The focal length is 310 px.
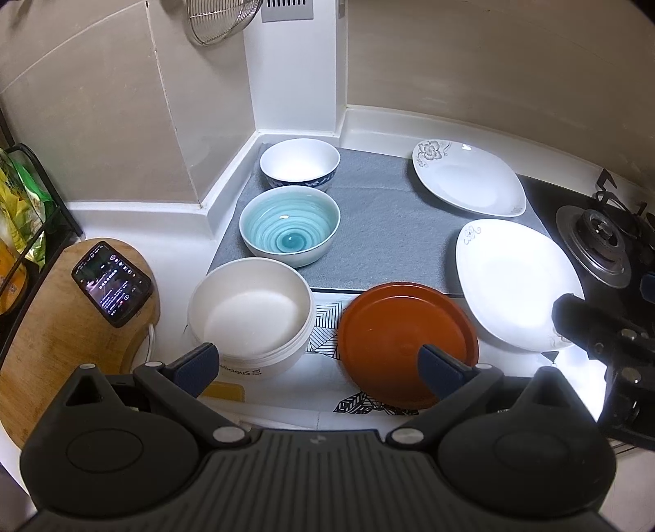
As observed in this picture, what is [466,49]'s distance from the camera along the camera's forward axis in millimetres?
440

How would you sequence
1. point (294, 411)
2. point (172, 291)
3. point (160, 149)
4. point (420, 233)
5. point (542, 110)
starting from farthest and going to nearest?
point (542, 110) > point (420, 233) > point (172, 291) > point (160, 149) > point (294, 411)

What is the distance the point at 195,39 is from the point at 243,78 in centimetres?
17.3

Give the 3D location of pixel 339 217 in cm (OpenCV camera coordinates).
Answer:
(2.1, -6.7, 35.5)

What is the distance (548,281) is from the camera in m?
0.342

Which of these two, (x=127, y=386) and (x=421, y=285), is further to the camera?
(x=421, y=285)

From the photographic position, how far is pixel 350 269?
0.378 meters

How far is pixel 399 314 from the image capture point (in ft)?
1.058

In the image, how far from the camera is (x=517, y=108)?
0.505m

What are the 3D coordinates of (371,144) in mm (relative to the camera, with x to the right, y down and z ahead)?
(101, -262, 575)

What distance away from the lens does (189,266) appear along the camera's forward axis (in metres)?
0.388

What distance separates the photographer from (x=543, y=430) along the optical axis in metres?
0.051

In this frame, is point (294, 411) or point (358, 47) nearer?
point (294, 411)

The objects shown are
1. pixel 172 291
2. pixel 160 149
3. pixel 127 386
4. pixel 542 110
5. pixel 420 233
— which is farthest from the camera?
pixel 542 110

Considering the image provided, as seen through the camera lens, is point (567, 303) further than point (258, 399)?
No

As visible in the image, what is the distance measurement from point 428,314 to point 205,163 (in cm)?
33.9

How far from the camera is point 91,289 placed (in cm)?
33.4

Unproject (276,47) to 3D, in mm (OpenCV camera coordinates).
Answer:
(-72, -361, 387)

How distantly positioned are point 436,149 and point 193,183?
1.455 feet

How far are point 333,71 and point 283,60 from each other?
8.3 centimetres

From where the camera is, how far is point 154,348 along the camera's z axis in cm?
31.3

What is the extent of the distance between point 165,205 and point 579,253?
68.0 cm

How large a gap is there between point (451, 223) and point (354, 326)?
0.775 feet
